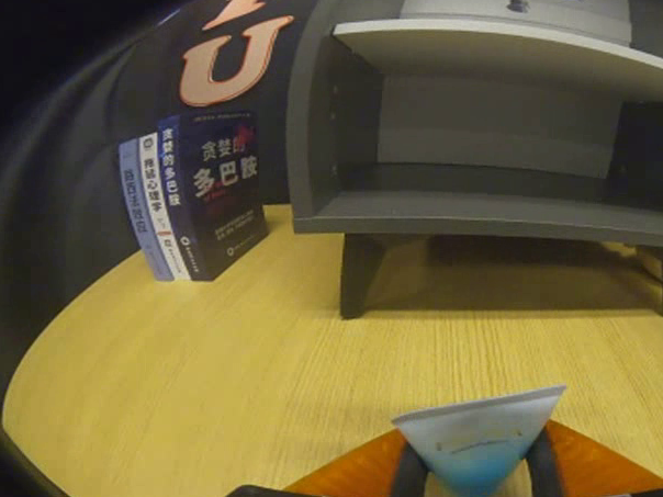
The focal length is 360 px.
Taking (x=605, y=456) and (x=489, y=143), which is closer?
(x=605, y=456)

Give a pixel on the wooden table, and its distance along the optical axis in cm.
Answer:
[206,381], 25.4 cm

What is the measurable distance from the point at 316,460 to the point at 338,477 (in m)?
0.10

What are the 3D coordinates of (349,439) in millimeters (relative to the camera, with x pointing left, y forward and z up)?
(-2, 184, -125)

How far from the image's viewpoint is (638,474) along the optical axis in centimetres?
5.4

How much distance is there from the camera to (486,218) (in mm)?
204

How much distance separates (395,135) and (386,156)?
2.9 cm

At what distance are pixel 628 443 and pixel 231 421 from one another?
256 millimetres

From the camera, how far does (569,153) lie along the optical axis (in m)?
0.34

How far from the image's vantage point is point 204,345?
0.30 m

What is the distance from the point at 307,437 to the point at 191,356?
5.76 inches

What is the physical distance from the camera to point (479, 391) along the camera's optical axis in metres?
0.20

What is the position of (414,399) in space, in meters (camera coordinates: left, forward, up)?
(-0.047, 0.203, -0.109)

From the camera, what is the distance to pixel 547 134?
343 millimetres

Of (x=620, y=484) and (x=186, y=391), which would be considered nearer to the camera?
(x=620, y=484)

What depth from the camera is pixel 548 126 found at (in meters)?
0.34

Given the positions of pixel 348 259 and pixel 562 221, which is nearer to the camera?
pixel 562 221

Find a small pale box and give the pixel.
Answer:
(481, 436)

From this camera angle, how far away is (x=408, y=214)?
0.22 m
